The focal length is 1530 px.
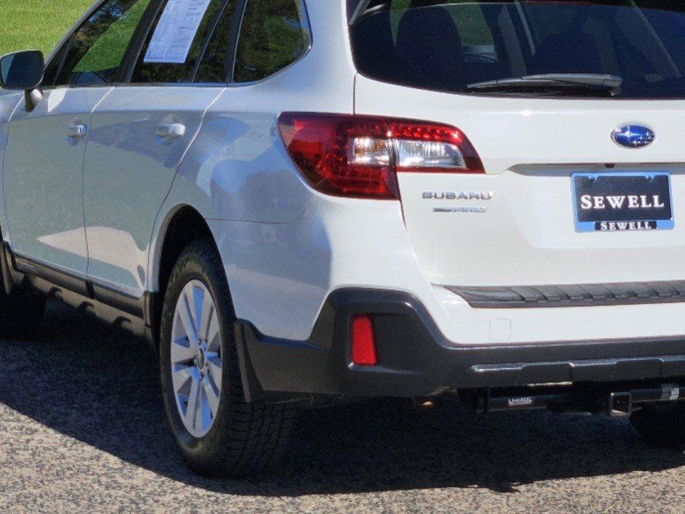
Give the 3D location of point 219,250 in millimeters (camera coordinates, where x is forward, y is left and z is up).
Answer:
(4848, 388, 22)

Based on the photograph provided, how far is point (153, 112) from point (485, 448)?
5.74 ft

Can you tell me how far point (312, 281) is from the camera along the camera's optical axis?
4.46m

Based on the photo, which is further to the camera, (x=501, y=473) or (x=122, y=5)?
(x=122, y=5)

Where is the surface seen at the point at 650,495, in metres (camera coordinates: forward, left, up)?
(5.19, -1.04, -0.81)

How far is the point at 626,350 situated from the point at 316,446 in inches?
61.5

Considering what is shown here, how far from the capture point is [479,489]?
5.23 meters

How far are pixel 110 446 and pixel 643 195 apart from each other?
2.23 m

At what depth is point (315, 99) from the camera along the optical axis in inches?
179

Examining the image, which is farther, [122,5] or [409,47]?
[122,5]

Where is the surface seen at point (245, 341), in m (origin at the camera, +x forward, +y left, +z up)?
(4.72, 0.30, -0.26)

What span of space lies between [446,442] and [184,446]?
1084 mm

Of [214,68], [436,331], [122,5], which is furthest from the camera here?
[122,5]

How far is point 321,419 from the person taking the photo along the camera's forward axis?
20.1ft

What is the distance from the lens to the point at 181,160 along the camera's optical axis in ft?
16.9

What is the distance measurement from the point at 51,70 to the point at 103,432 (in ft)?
6.01

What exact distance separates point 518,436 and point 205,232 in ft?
5.31

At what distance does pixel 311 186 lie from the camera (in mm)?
4466

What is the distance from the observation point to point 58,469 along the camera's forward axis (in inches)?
211

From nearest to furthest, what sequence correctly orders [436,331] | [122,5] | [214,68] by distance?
[436,331] < [214,68] < [122,5]

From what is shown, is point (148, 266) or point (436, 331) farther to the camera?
point (148, 266)

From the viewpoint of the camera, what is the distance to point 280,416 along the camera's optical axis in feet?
16.3

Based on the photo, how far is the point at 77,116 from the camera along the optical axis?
6202 mm
